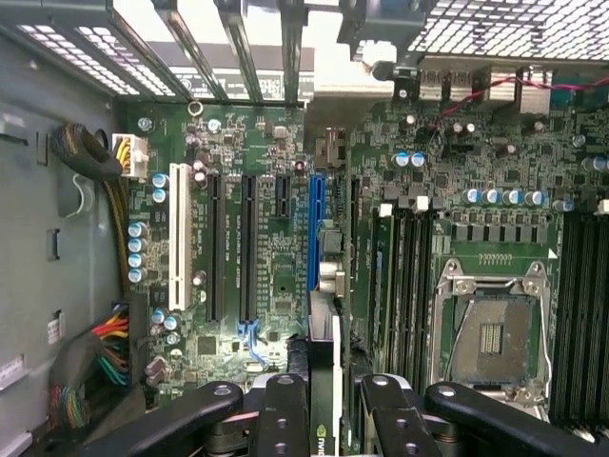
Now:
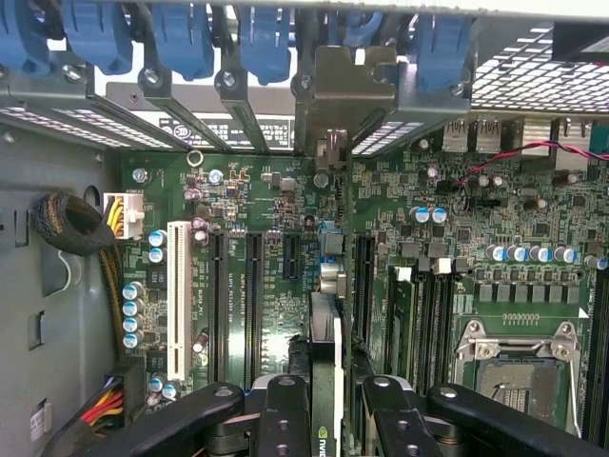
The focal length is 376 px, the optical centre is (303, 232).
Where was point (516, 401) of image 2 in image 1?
[491, 336]
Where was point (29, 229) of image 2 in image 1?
[49, 152]
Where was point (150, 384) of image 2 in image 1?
[153, 316]
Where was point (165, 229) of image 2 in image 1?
[167, 173]
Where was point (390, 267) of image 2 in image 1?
[374, 209]
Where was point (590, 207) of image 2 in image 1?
[557, 155]
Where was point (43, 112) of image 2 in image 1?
[66, 32]
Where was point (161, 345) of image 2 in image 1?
[163, 282]
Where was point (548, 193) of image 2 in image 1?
[518, 142]
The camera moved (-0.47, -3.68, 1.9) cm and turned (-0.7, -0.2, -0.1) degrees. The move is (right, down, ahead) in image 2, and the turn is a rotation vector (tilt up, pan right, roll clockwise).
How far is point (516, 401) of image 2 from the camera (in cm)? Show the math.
Match in image 1: (491, 336)
Lens distortion: small
Corrected for the turn = (491, 336) rotated by (0.7, 0.2, 0.1) degrees = (492, 332)
Parallax in y = 332 − 401 = -69 px
Pixels from centre = 332 − 232 = 100 px
Depth = (focal length × move down − pixels from centre × move ahead) / parallax = (376 × (-3.68) − 100 × 1.9) / (-69) = (-1383.68 − 190) / (-69) = -1573.68 / (-69) = 22.8 cm
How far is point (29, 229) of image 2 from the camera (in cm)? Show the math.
Match in image 1: (49, 152)
Lens distortion: small
Corrected for the turn = (49, 152) rotated by (0.7, 0.2, 0.1) degrees = (50, 147)
Parallax in y = 147 − 229 = -82 px
Pixels from centre = 147 − 232 = -85 px
Depth = (focal length × move down − pixels from centre × move ahead) / parallax = (376 × (-3.68) − (-85) × 1.9) / (-82) = (-1383.68 − (-161.5)) / (-82) = -1222.18 / (-82) = 14.9 cm
